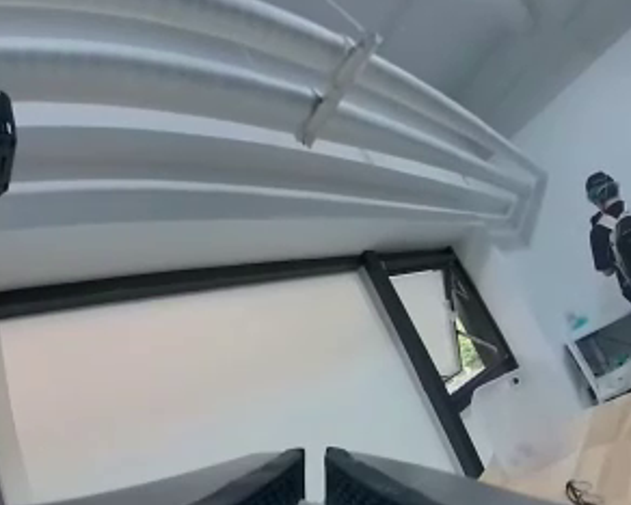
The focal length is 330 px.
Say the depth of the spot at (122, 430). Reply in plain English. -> The spot at (122, 430) sits 769 millimetres from the camera.
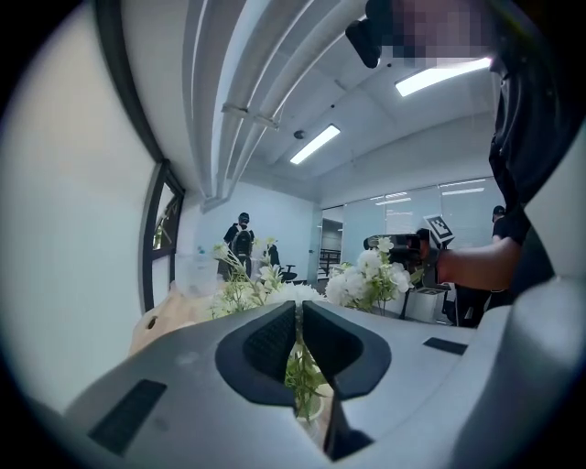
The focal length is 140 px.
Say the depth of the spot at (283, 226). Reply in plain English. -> The spot at (283, 226) sits 3264 millimetres from the camera.
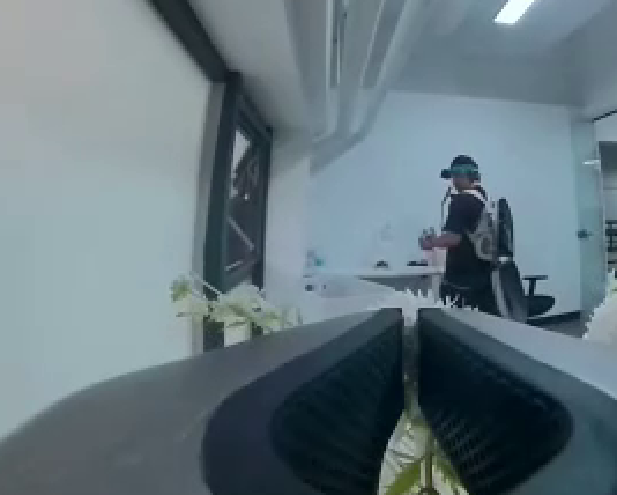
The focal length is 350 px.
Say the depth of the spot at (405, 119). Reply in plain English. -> The spot at (405, 119) sits 2902 millimetres from the camera.
